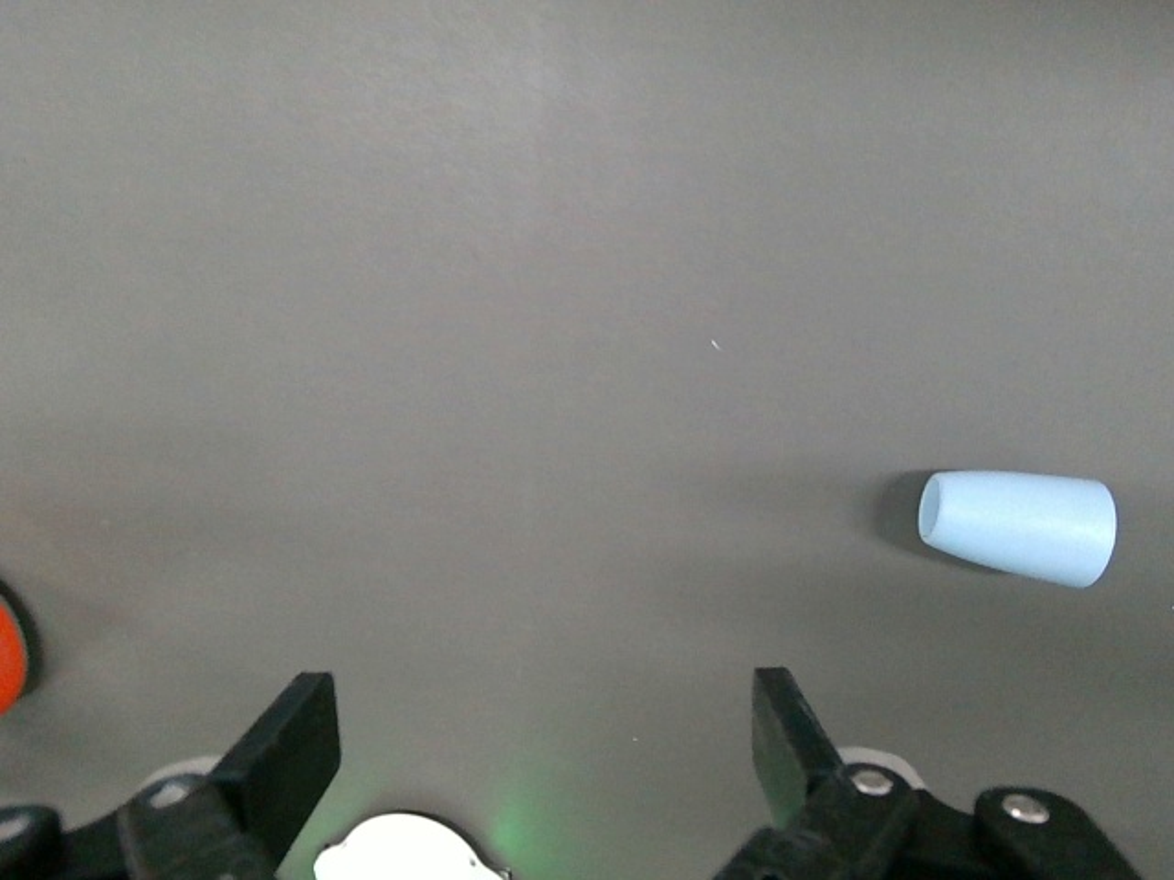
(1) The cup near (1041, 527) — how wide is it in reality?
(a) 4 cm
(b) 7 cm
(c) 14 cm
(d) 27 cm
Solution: b
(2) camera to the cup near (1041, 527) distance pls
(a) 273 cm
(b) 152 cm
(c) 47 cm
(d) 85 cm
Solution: c
